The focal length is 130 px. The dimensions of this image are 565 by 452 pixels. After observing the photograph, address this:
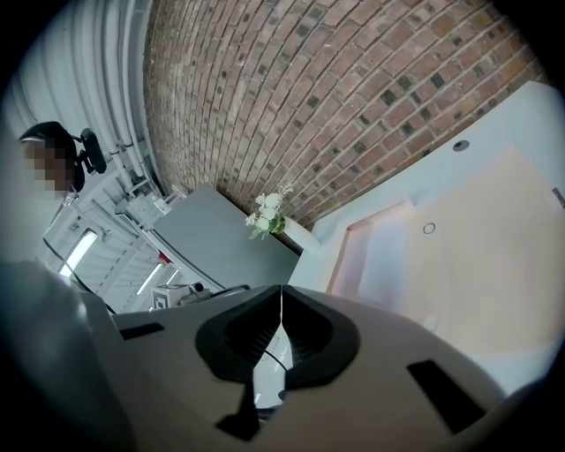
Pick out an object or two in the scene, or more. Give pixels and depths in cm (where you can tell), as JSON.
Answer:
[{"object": "sheet", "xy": [388, 251], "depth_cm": 27.0}, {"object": "folder", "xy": [494, 257]}]

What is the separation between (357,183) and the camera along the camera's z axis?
522 mm

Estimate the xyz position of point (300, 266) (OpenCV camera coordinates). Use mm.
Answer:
(77, 200, 592)

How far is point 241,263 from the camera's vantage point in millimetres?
816

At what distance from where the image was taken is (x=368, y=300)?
234 millimetres

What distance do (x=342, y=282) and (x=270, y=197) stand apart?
1.209 feet

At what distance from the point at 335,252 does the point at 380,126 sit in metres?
0.445

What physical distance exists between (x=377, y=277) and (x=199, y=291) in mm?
378

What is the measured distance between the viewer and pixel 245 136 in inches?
23.16

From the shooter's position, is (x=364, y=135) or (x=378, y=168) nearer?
(x=364, y=135)

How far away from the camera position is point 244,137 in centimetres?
59.5

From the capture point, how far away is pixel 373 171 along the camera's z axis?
454 millimetres

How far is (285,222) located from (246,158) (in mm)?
442

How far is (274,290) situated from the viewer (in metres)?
0.097

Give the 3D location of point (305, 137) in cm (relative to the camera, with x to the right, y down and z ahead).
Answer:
(8.9, -34.4, 48.3)

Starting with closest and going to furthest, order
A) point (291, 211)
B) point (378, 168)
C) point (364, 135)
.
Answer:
point (364, 135)
point (378, 168)
point (291, 211)

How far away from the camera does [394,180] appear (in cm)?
40.0

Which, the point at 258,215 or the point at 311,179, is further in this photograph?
the point at 311,179
